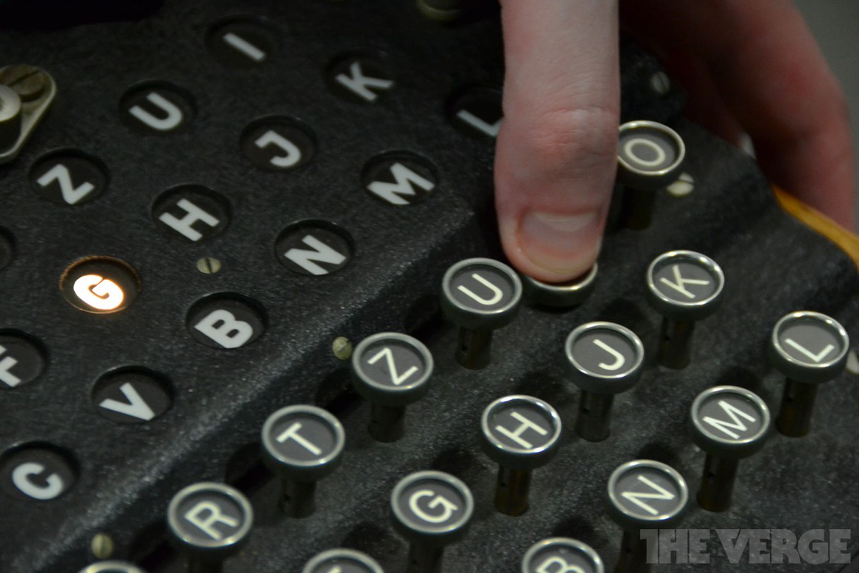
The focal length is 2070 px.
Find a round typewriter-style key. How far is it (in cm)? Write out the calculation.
Pixel: (726, 438)
Edges: (712, 510), (736, 386)
Size in pixels = √((736 − 712)² + (510 − 386)²) = 126 px
Physical size ≈ 2.2 cm
Depth = focal length × physical size / size in pixels = 2070 × 2.2 / 126 = 36.1 cm
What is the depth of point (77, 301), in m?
0.36
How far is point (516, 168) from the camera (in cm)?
37.8
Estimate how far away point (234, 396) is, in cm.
35.1
